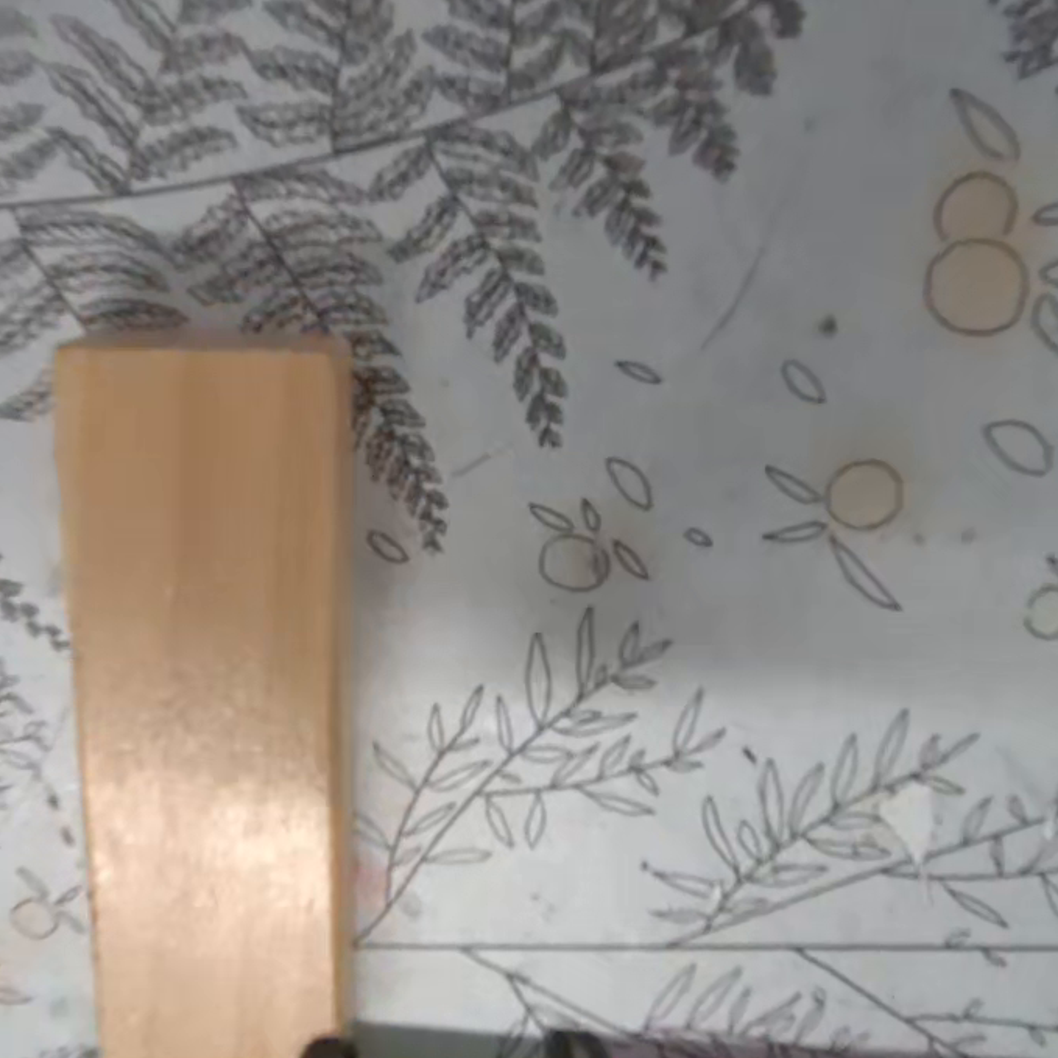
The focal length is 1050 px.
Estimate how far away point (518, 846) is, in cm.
13.4
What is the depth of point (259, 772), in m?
0.12
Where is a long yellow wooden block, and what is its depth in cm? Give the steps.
Pixel: (198, 433)
Endpoints: (78, 733), (342, 733)
Size in the image = 342 − 78 = 264 px
True size ≈ 2.9 cm
Distance = focal length × true size / size in the image = 1050 × 2.9 / 264 = 11.5 cm
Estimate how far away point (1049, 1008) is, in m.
0.14
